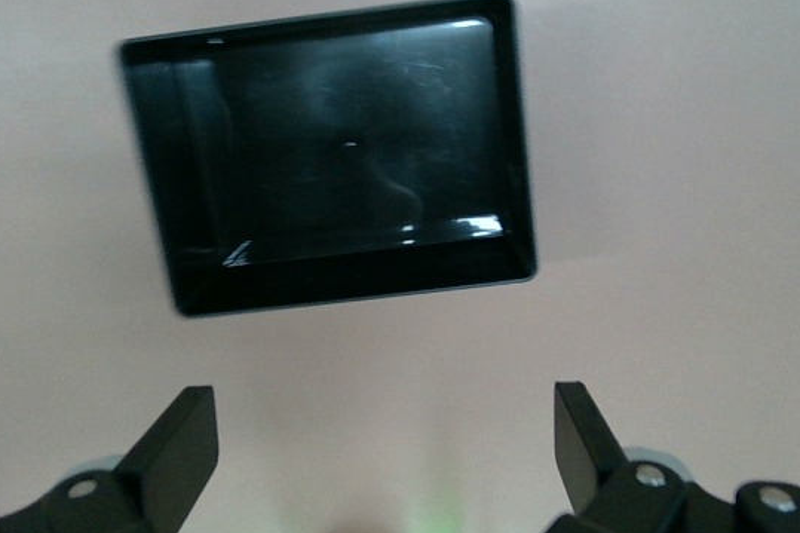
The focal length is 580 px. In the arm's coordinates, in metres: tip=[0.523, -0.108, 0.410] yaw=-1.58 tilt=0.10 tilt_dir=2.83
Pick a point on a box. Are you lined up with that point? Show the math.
Box: pixel (331, 146)
Going straight down, the gripper lands at: (421, 157)
Offset right in the picture ≈ -0.088 m
Offset up in the picture ≈ 0.012 m
Picture right, in the arm's axes = (cos(yaw), sin(yaw)) = (cos(-1.58), sin(-1.58)) = (-0.009, -1.000)
Picture up, in the arm's axes = (-sin(yaw), cos(yaw)) = (1.000, -0.009)
Move = offset right × picture right + offset up × picture up = -0.088 × (-0.009, -1.000) + 0.012 × (1.000, -0.009) = (0.013, 0.088) m
New position = tip + move = (0.523, -0.108) + (0.013, 0.088) = (0.536, -0.020) m
Distance to move = √(0.013² + 0.088²) = 0.089 m
Lined up (within 0.02 m)? 0.089 ≥ 0.02, so no
